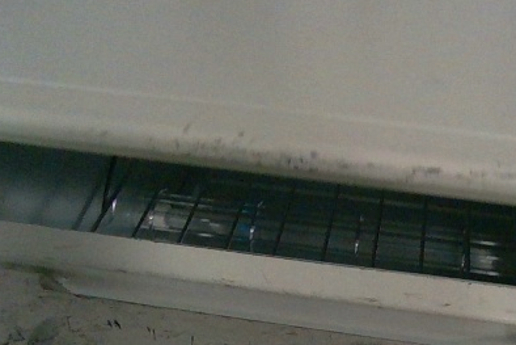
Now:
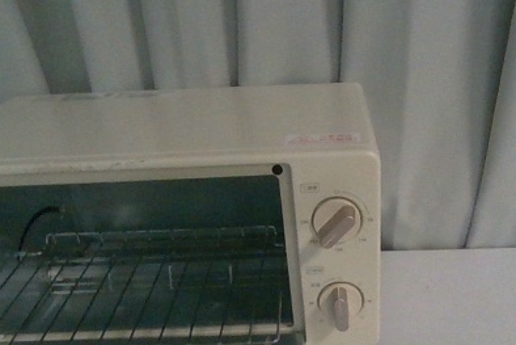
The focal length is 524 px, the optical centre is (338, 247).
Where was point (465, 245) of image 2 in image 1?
out of view
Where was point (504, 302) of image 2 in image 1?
out of view
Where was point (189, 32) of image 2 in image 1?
out of view
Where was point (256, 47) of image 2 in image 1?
out of view
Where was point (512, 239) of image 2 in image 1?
out of view
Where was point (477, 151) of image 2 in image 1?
out of view
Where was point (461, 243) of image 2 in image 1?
out of view
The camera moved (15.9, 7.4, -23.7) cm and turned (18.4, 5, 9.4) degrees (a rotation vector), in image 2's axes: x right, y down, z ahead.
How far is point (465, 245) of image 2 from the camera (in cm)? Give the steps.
Same point in image 1: out of view, so can't triangulate
Estimated depth ≈ 63.5 cm
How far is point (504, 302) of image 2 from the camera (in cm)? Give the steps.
Same point in image 1: out of view, so can't triangulate
Estimated depth ≈ 54.2 cm
